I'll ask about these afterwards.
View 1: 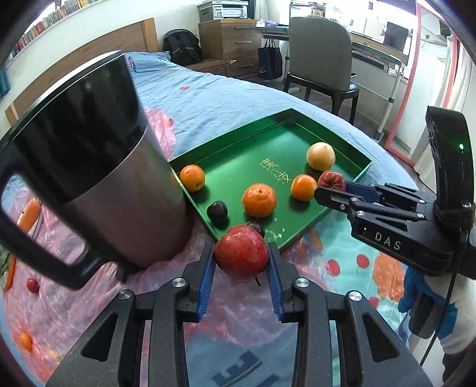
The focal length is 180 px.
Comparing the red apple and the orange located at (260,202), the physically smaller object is the red apple.
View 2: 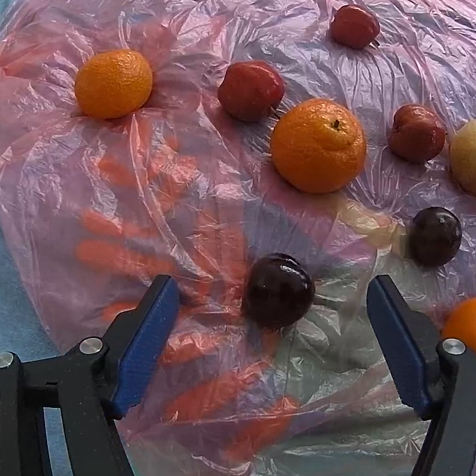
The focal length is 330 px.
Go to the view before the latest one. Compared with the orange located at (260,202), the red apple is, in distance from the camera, closer.
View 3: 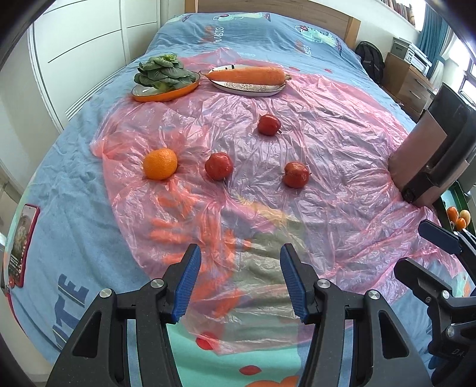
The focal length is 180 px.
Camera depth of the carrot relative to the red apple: farther.
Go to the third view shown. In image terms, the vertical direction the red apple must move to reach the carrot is up.
